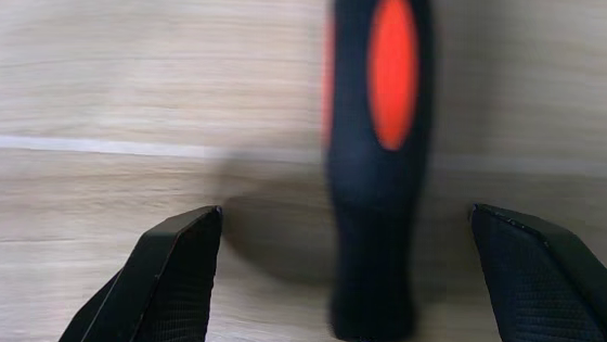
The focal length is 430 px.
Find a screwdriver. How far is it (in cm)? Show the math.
Pixel: (378, 60)
Edge pixels: (328, 187), (418, 190)
Span in pixels = sqrt((418 - 328)^2 + (190 - 187)^2) = 90 px
True span ≈ 1.9 cm
Distance = focal length * true span / span in pixels = 430 * 1.9 / 90 = 9.1 cm
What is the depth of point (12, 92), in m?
0.11
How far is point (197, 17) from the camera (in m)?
0.11
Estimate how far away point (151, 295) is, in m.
0.06
